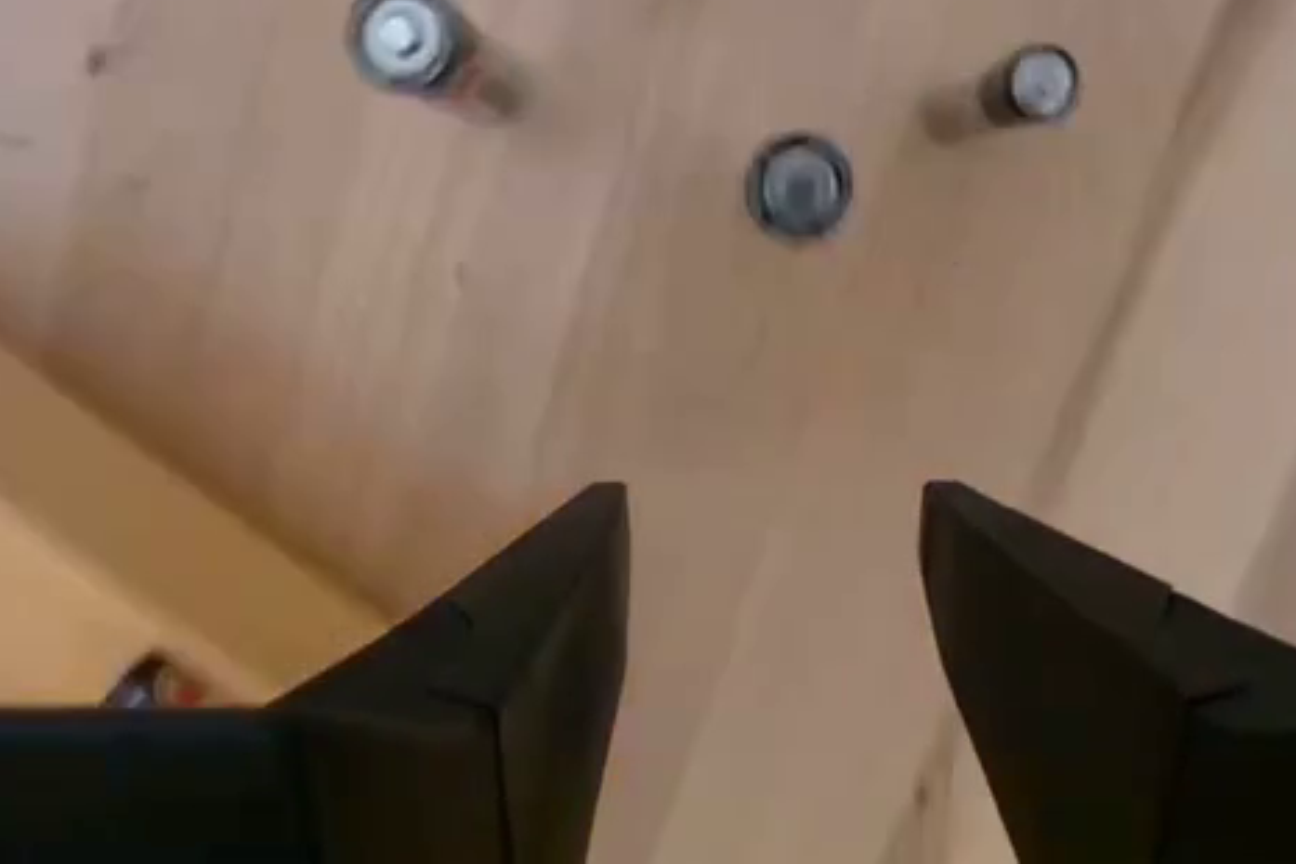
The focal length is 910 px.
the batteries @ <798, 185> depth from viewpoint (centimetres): 12.0
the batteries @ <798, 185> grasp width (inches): 0.6
